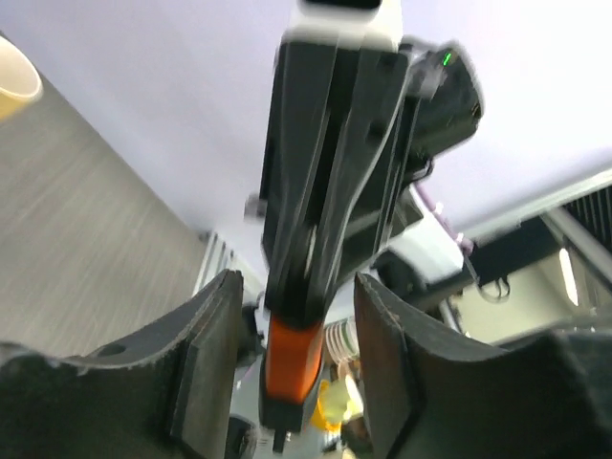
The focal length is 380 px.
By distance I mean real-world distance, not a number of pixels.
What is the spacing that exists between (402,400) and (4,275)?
0.498 metres

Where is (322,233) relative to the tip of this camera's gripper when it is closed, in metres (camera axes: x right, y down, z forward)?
(0.009, -0.017, -0.018)

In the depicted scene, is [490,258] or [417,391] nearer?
[417,391]

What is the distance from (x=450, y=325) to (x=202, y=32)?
850mm

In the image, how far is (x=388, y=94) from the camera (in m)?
0.162

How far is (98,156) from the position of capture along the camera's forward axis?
2.093 ft

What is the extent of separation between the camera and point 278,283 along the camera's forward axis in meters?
0.127

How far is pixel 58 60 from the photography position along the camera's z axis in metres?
0.628

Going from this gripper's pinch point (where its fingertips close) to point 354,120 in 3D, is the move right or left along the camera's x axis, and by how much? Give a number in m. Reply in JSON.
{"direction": "right", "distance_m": 0.023}

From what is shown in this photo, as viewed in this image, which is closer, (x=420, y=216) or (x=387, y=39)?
(x=387, y=39)

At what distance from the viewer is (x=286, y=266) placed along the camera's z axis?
0.128 meters

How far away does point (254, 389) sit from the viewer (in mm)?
742

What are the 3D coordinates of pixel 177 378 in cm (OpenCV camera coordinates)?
(-2.4, 2.7, 6.9)

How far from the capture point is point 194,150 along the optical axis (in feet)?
2.424

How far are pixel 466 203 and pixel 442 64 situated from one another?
2.112 feet

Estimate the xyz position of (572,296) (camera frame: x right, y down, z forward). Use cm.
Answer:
(288.5, 71.1, 403.4)

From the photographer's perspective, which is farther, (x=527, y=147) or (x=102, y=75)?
(x=527, y=147)

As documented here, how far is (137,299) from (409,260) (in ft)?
1.351

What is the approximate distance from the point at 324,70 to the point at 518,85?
0.652 metres

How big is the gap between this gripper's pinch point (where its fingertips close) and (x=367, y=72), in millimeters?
95

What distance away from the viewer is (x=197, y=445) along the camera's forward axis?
0.271 ft

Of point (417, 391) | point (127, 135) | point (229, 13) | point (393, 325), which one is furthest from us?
point (127, 135)

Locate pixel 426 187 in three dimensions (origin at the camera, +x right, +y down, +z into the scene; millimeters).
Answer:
(254, -93, 800)

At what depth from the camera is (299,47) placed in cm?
17.2

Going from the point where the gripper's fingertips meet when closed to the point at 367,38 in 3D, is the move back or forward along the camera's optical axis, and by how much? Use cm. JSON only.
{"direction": "forward", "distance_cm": 2.9}

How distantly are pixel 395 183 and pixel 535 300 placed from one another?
15.532ft

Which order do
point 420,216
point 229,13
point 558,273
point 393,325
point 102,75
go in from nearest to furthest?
1. point 393,325
2. point 420,216
3. point 229,13
4. point 102,75
5. point 558,273
